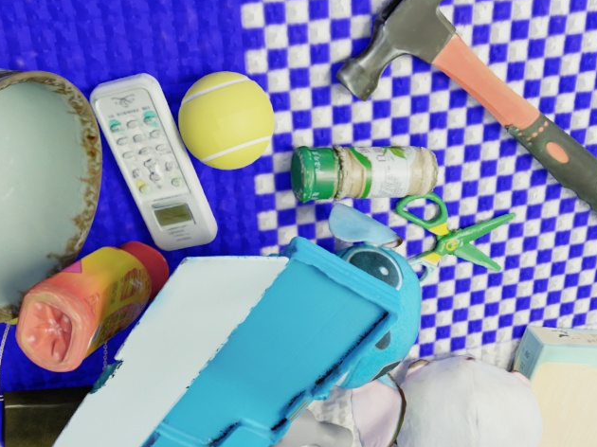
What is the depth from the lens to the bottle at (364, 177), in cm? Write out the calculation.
Edge pixels: (290, 174), (438, 173)
True size across the line of sight ~ 11.2 cm
Size in pixels = sqrt((438 - 290)**2 + (174 - 173)**2) = 148 px
Focal length ~ 870 px
Depth = focal length * true size / size in pixels = 870 * 11.2 / 148 = 65.8 cm
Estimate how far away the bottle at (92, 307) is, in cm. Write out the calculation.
Edge pixels: (22, 352), (153, 247)
True size across the line of sight ~ 11.7 cm
Size in pixels = sqrt((153 - 22)**2 + (352 - 247)**2) = 168 px
Depth = focal length * true size / size in pixels = 870 * 11.7 / 168 = 60.6 cm
